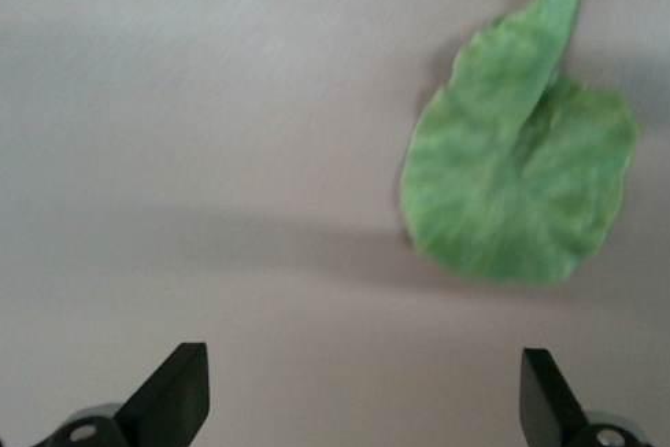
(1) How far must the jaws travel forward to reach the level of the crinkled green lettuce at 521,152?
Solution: 9.1 centimetres
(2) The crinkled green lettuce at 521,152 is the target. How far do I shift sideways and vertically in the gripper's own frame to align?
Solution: right by 6.8 centimetres / up by 6.4 centimetres
